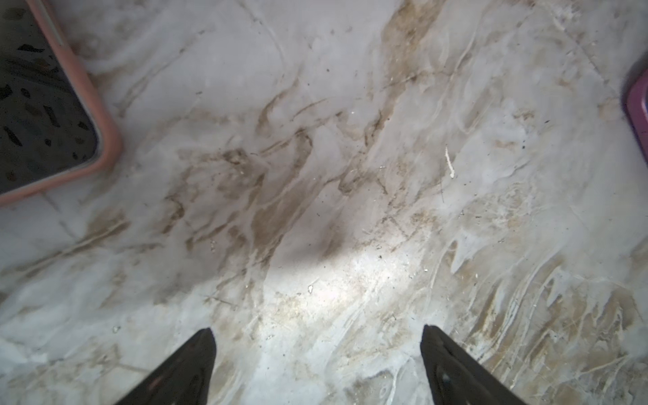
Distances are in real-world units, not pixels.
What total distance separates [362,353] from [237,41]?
0.181 m

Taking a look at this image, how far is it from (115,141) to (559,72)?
0.251m

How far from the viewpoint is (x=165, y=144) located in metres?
0.110

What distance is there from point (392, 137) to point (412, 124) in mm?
14

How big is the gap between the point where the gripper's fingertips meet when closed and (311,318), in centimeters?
4.6

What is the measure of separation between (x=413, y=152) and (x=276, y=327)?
12.6 cm

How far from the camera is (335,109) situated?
12.2cm

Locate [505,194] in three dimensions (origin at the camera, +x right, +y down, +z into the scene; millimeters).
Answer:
(123, -11, 151)

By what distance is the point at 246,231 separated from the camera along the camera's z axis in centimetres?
12.3

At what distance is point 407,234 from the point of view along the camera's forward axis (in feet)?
0.466

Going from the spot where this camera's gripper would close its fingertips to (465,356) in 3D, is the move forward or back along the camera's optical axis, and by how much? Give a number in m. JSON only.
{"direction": "back", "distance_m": 0.020}

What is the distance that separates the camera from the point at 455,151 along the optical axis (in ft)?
0.457

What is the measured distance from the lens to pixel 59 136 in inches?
3.68

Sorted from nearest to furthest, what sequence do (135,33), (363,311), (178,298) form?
1. (135,33)
2. (178,298)
3. (363,311)

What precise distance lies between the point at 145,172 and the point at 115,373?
103 millimetres

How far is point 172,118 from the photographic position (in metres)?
0.108

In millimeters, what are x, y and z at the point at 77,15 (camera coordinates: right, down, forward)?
(-101, -78, 96)

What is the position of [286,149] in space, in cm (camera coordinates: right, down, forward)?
(-1.7, -3.1, 12.0)

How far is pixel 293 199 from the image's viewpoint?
125mm

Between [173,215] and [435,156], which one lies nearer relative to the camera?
[173,215]

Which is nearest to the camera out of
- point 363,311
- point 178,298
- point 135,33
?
point 135,33

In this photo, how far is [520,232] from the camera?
0.521ft

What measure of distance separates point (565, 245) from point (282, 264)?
206 millimetres

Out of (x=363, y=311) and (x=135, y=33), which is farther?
(x=363, y=311)

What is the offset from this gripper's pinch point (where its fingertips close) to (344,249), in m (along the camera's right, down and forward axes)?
(0.016, -0.030, 0.042)

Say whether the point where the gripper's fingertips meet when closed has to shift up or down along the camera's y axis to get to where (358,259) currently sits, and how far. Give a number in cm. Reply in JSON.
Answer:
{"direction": "up", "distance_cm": 2.4}

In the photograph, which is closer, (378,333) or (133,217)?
(133,217)
